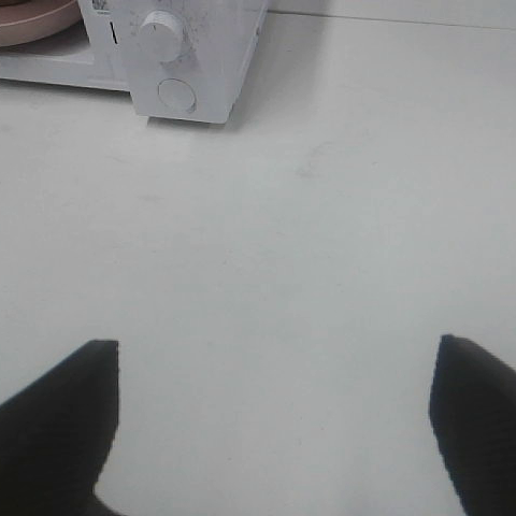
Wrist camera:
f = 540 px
How far away along the pointing direction is the round button at (162, 31) from the gripper fingertips?
1: 8 centimeters
2: 14 centimeters
3: 37 centimeters
4: 22 centimeters
-> 3
To point directly at the round button at (162, 31), which way does the arm need to shift in the wrist camera view, upward or downward?
1: down
2: up
-> 2
Which way must you shift to be aligned with the round button at (162, 31): left or right?
1: right
2: left
-> 2
